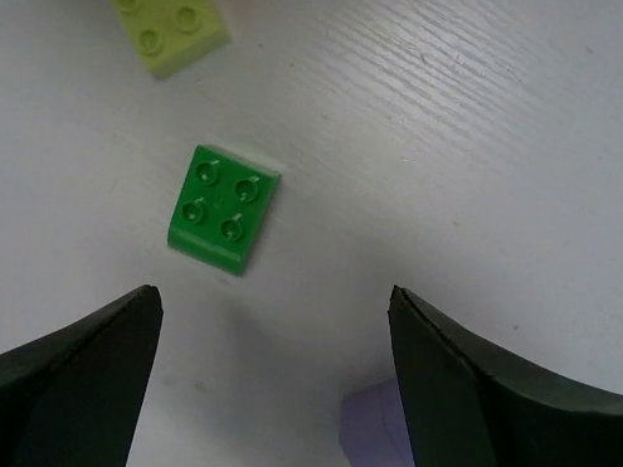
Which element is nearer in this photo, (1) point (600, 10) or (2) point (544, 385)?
(2) point (544, 385)

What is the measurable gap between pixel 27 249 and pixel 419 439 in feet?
0.619

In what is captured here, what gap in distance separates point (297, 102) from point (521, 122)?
85 millimetres

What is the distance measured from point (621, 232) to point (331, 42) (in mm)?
132

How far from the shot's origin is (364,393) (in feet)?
0.701

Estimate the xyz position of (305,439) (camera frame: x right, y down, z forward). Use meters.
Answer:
(-0.003, 0.094, 0.222)

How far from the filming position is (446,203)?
196 mm

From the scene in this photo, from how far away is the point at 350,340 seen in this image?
0.211 m

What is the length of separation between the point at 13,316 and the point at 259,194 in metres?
0.138

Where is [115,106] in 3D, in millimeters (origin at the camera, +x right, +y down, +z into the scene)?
(-81, -52, 200)

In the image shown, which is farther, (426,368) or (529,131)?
(529,131)

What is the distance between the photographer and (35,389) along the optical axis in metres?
0.077

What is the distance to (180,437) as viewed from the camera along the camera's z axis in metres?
0.228

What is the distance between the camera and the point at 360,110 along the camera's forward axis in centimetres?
19.2

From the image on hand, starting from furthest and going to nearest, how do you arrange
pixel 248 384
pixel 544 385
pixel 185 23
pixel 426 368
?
pixel 248 384 → pixel 185 23 → pixel 426 368 → pixel 544 385

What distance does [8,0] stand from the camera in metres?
0.196

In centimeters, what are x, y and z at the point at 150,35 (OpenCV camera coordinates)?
(-5.8, -7.1, 17.6)

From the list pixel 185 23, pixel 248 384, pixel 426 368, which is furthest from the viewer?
pixel 248 384

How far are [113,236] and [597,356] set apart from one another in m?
0.208

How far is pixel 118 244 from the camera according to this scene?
0.212 m

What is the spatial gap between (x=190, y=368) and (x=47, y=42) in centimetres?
15.1

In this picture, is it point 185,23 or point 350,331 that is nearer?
point 185,23

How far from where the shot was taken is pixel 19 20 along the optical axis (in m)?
0.197
